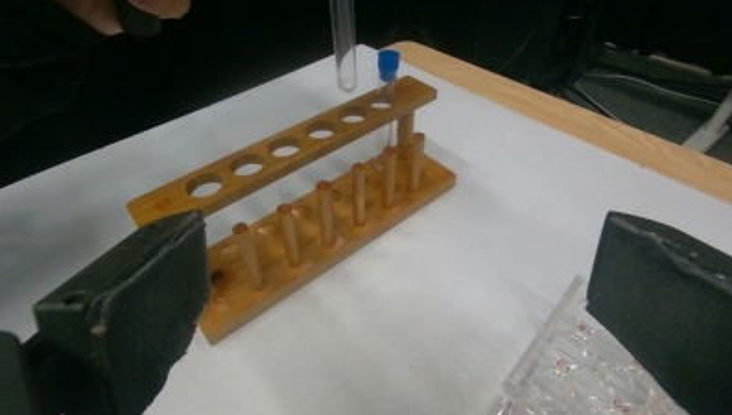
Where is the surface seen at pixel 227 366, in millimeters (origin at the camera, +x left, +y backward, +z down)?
(88, -252, 101)

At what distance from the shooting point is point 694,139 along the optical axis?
1406 millimetres

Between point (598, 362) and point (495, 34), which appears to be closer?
point (598, 362)

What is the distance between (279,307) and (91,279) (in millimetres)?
230

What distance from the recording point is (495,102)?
0.472 meters

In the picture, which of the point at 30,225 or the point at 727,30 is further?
the point at 727,30

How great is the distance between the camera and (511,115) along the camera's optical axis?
0.452 metres

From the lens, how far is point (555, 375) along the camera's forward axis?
7.00 inches

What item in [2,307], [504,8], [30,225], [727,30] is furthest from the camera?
[727,30]

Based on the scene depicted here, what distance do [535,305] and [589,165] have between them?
181mm

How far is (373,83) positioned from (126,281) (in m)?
0.481

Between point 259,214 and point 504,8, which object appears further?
point 504,8

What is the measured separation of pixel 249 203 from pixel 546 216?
0.843 feet

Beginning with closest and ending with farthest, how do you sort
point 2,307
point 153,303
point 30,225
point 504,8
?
point 153,303 → point 2,307 → point 30,225 → point 504,8

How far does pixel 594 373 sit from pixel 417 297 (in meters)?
0.126

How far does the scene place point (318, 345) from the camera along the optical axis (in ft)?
0.857

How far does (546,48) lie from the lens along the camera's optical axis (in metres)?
1.449

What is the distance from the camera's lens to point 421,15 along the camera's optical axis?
1.505 meters

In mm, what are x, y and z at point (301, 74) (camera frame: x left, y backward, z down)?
(86, -530, -177)

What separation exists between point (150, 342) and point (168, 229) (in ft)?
0.069

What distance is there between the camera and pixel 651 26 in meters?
1.772

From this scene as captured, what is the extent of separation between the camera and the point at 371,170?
362 millimetres

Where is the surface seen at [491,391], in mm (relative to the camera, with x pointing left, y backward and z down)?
(-74, -240, 110)
